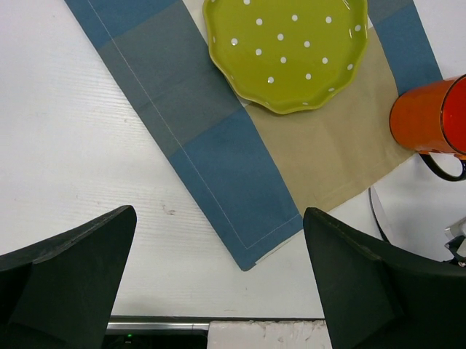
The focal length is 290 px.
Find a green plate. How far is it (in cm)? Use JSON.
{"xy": [287, 54], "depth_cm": 33.5}
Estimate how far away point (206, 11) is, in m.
0.302
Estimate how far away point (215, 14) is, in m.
0.313
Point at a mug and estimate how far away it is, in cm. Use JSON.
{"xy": [427, 116], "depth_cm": 31.1}
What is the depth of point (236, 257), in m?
0.363
